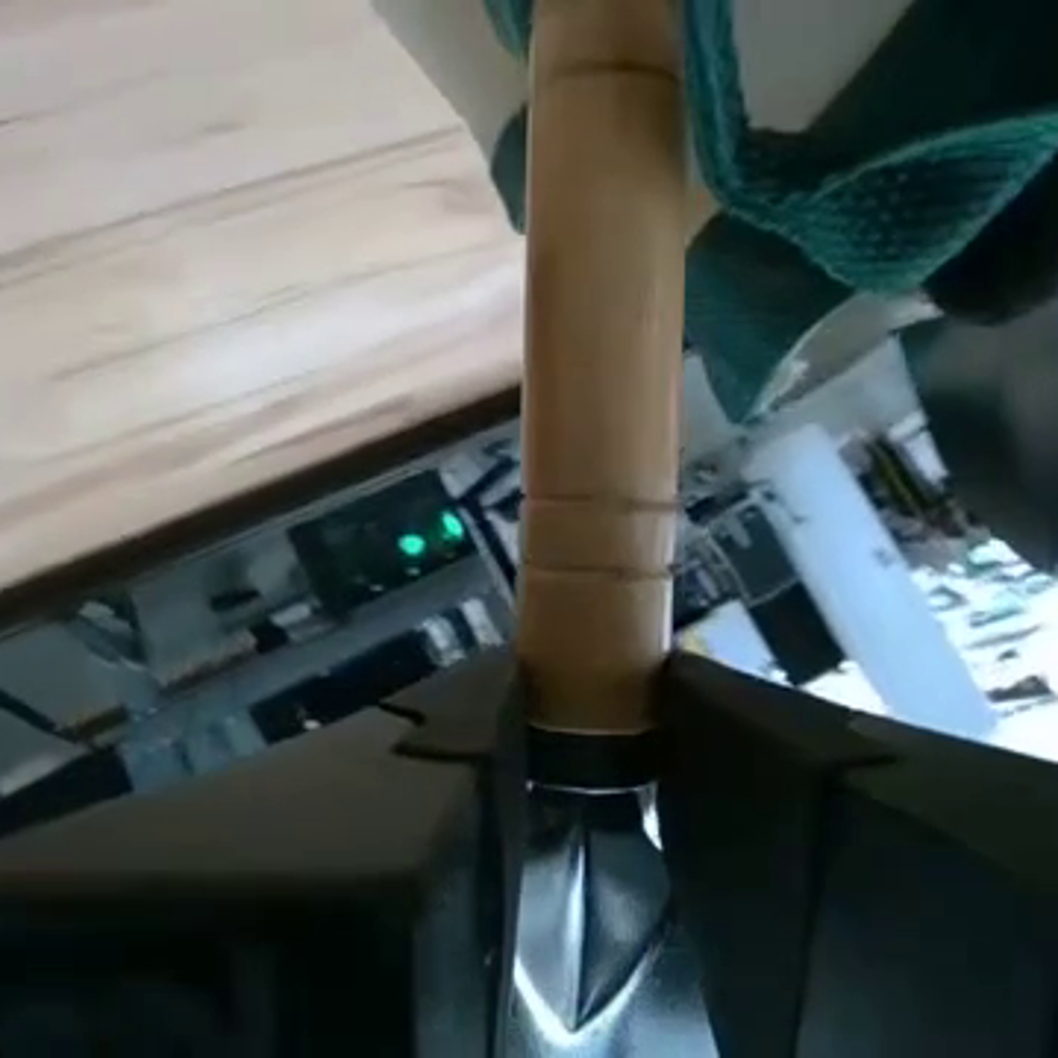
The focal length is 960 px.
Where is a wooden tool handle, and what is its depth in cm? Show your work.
Pixel: (592, 515)
Endpoints: (526, 365), (679, 368)
Size in the image = sqrt((679 - 526)^2 + (368 - 365)^2) = 153 px
Physical size: about 1.6 cm
Distance from the camera = focal length * physical size / size in the image = 960 * 1.6 / 153 = 10.0 cm
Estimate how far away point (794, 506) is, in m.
5.927
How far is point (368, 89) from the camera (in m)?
0.258
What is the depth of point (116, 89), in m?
0.214
